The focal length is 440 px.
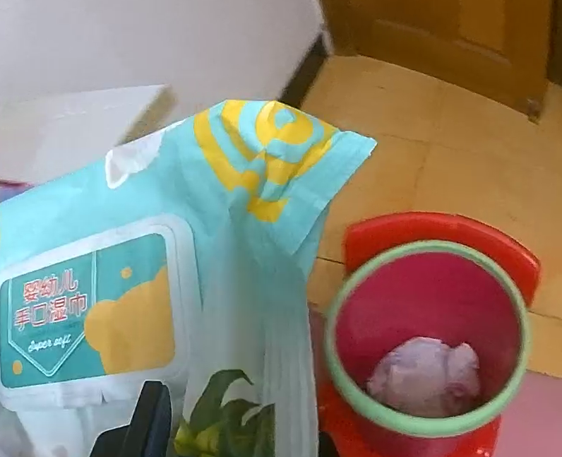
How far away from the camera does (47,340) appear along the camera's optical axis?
13.7cm

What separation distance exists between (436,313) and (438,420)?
0.806 feet

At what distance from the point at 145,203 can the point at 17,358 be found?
0.254 feet

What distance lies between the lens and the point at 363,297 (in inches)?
21.90

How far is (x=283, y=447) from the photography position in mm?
82

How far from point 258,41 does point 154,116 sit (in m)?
1.01

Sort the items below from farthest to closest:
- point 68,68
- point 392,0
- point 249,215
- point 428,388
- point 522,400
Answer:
1. point 392,0
2. point 522,400
3. point 68,68
4. point 428,388
5. point 249,215

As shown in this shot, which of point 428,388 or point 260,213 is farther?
point 428,388

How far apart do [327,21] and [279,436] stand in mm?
1781

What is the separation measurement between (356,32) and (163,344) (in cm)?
173.1

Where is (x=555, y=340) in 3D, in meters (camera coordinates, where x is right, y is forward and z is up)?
(0.657, 0.855, -0.233)

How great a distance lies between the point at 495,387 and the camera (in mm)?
521

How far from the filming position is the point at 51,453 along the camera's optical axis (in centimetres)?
12.3

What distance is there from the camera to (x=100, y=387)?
126 millimetres

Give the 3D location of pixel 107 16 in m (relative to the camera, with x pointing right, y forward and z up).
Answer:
(-0.329, 0.757, 0.440)

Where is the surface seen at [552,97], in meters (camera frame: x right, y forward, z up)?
(0.996, 1.312, 0.498)

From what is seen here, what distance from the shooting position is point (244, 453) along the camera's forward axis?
0.276 ft

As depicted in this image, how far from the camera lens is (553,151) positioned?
3.853 ft

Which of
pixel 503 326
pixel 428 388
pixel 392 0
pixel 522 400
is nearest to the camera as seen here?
pixel 503 326

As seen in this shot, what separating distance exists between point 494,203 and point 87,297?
1.19 meters

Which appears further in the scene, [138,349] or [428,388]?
[428,388]

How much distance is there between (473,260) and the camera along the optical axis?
1.668 ft

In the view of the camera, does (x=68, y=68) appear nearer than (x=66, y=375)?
No
